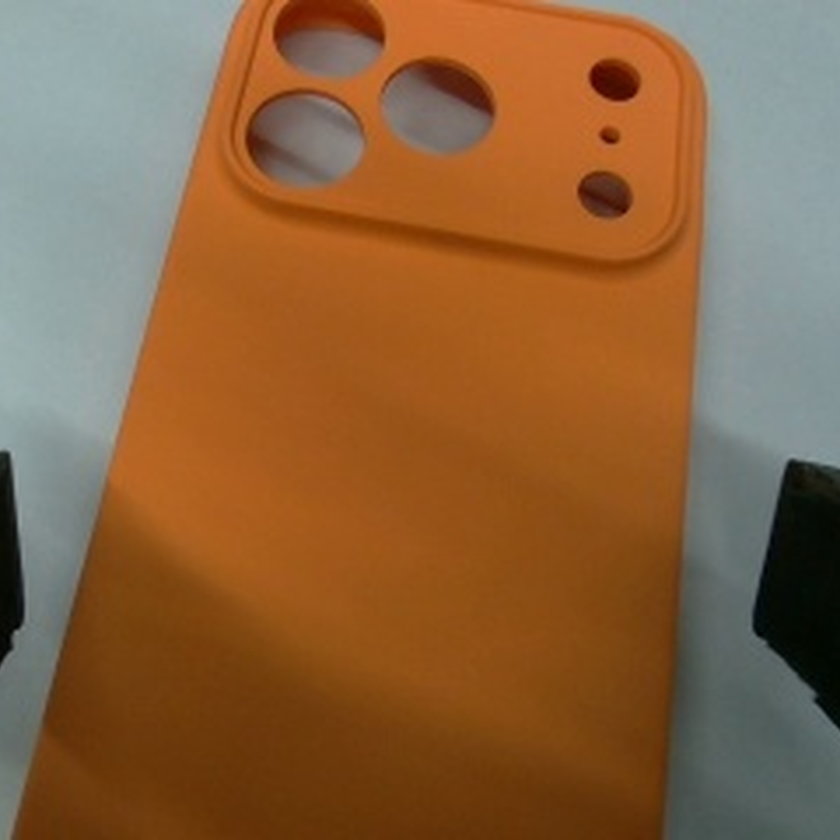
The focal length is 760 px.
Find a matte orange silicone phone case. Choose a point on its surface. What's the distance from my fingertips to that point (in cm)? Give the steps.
Where the fingertips would meet: pixel (370, 464), depth ≈ 11.2 cm
Matte orange silicone phone case: pixel (365, 663), depth ≈ 9.4 cm
Ahead = object depth - fingertip depth = 9.4 - 11.2 = -1.8 cm
Right of the fingertips ≈ -0.2 cm
Down from the fingertips ≈ 2.4 cm
Total distance = sqrt(ahead^2 + right^2 + down^2) = sqrt((-1.8)^2 + (-0.2)^2 + 2.4^2) = 3.0 cm
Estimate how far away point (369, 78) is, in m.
0.115
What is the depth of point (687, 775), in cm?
9.9
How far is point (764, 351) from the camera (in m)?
0.114
